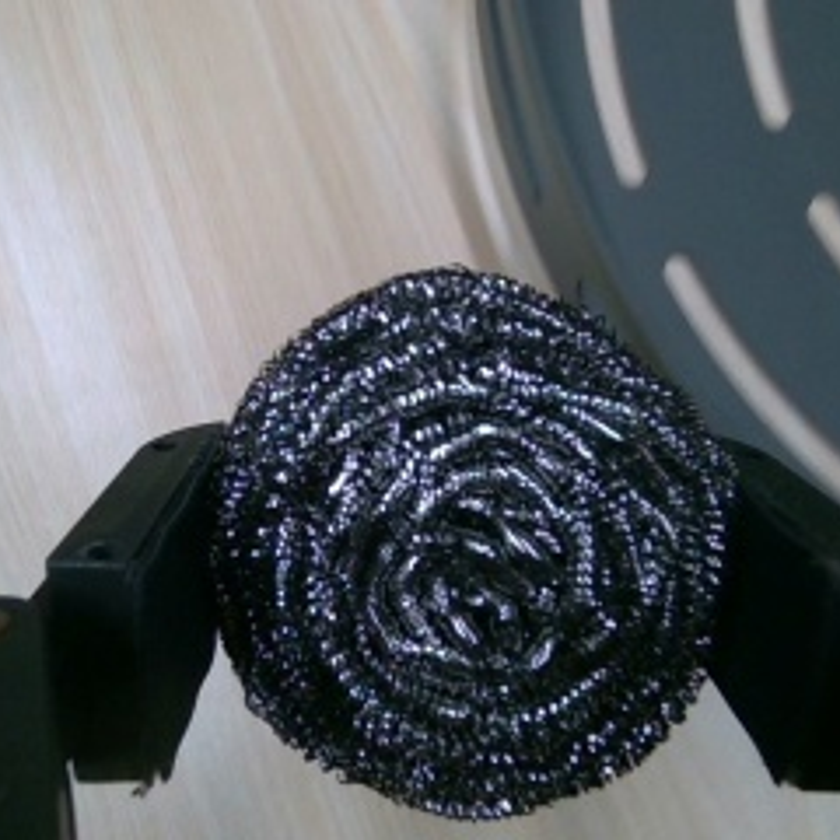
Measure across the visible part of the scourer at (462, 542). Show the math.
True size ≈ 5.2 cm
Edges: (221, 498), (717, 590)
Size in the image = √((717 - 221)² + (590 - 498)²) = 504 px
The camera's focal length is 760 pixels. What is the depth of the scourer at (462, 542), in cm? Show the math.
Depth = focal length · true size / size in the image = 760 · 5.2 / 504 = 7.8 cm
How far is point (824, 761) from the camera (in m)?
0.069
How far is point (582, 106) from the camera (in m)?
0.194
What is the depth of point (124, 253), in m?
0.195
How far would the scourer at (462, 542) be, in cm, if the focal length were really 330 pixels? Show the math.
Depth = focal length · true size / size in the image = 330 · 5.2 / 504 = 3.4 cm
